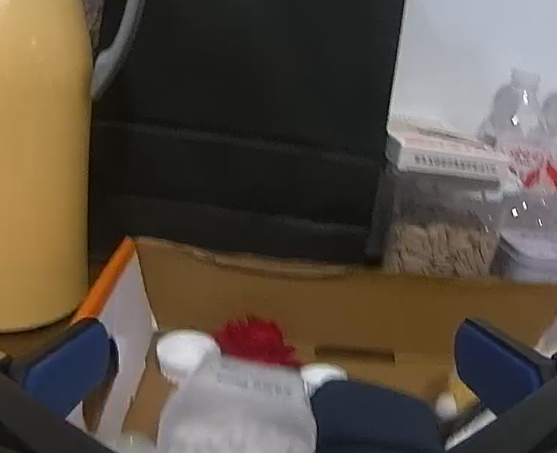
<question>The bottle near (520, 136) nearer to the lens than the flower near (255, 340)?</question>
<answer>No.</answer>
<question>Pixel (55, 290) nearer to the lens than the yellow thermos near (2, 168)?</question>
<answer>No.</answer>
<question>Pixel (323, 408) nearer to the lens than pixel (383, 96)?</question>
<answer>Yes.</answer>
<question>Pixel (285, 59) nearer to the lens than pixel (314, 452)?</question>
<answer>No.</answer>
